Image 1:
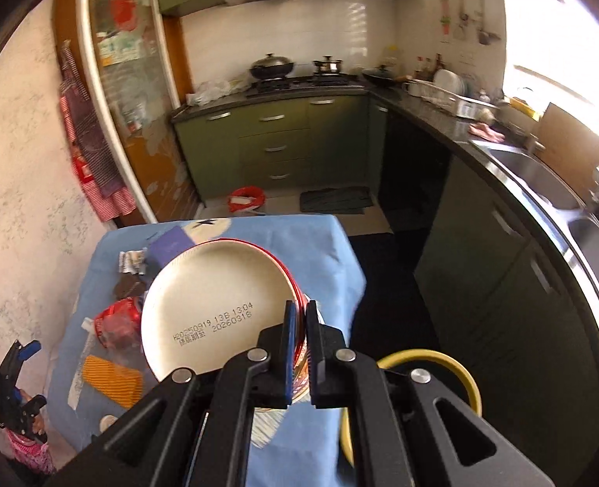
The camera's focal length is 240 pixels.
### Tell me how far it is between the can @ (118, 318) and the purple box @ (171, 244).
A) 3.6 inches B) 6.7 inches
B

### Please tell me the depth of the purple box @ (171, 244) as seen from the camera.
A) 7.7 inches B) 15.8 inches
B

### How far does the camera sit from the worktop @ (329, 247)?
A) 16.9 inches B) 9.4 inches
A

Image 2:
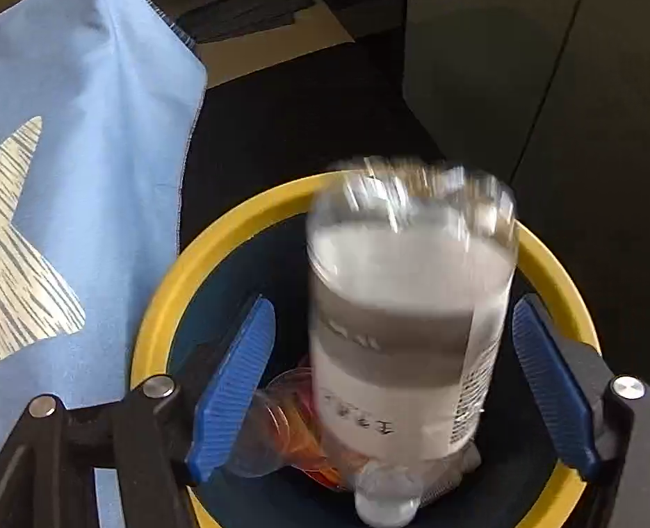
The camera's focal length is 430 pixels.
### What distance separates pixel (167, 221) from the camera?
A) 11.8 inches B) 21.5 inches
A

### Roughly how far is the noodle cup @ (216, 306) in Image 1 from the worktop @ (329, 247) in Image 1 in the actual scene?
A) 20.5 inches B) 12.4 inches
B

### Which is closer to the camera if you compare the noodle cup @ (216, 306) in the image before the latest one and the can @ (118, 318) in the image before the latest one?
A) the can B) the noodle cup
B

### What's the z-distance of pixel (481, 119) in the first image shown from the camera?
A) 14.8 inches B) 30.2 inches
B

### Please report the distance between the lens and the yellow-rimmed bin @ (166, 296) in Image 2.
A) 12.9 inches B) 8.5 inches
B

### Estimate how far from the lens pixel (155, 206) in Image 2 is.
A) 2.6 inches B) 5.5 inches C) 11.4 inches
C

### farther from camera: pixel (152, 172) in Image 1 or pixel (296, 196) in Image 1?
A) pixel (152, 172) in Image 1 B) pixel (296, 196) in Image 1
B

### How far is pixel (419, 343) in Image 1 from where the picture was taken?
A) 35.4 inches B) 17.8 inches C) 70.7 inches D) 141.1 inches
A

